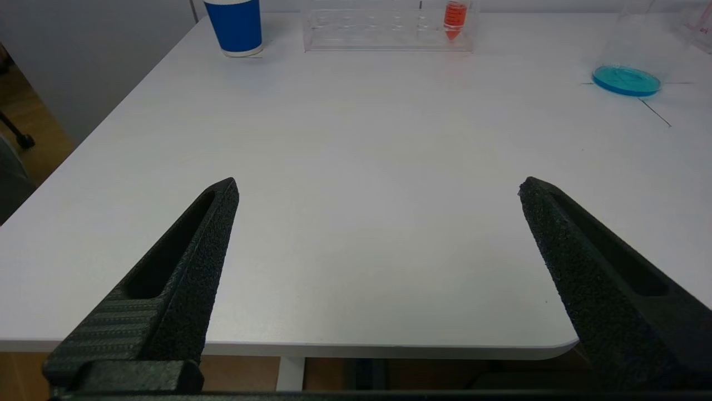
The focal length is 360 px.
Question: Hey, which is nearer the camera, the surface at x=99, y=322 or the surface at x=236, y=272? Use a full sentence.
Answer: Of the surface at x=99, y=322 and the surface at x=236, y=272, the camera is closer to the surface at x=99, y=322.

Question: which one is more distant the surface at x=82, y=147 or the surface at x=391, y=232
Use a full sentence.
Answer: Of the two, the surface at x=82, y=147 and the surface at x=391, y=232, the farther is the surface at x=82, y=147.

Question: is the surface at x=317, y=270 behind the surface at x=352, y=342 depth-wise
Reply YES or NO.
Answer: YES

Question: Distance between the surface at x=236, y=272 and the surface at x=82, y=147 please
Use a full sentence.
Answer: The surface at x=82, y=147 lies at a distance from the surface at x=236, y=272 of about 9.4 in.

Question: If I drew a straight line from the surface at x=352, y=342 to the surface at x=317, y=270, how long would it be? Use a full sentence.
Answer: Measured point to point, the surface at x=352, y=342 and the surface at x=317, y=270 are 2.2 in apart.

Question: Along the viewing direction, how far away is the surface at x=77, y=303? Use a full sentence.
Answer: The surface at x=77, y=303 sits 9.1 in from the camera.

